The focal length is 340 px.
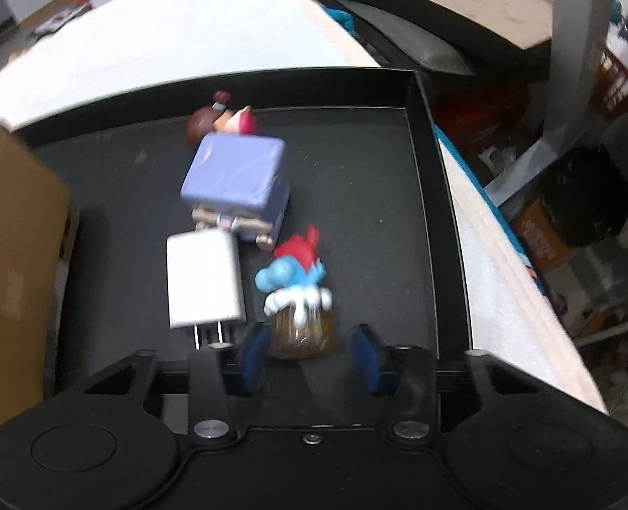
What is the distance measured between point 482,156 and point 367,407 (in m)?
0.51

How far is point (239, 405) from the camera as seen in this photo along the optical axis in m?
0.16

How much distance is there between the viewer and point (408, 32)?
0.966 feet

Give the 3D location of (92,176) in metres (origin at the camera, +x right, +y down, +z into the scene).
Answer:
(-0.166, -0.058, 0.211)

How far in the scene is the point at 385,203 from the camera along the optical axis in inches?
7.57

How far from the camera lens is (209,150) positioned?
158 millimetres

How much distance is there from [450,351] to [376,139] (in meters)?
0.14

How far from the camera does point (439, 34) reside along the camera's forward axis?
282 millimetres

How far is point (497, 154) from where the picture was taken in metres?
0.52

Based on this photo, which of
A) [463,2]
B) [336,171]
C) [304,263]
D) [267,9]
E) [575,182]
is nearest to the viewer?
[304,263]

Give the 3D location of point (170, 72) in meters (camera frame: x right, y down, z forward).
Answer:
(-0.131, -0.165, 0.257)

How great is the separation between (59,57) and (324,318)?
482mm

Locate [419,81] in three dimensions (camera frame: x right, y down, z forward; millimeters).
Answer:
(66, -108, 185)

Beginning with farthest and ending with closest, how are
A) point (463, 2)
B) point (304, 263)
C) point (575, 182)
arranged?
point (575, 182) → point (463, 2) → point (304, 263)

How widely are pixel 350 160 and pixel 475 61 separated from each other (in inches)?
8.24

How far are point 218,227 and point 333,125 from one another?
0.10 m

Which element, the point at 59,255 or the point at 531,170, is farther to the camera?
the point at 531,170

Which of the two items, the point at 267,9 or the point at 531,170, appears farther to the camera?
the point at 531,170

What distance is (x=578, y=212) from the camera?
0.42 m

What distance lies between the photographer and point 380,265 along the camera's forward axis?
180 mm

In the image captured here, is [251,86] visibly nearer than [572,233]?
Yes

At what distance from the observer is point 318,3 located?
374 mm

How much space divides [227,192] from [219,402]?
0.342ft
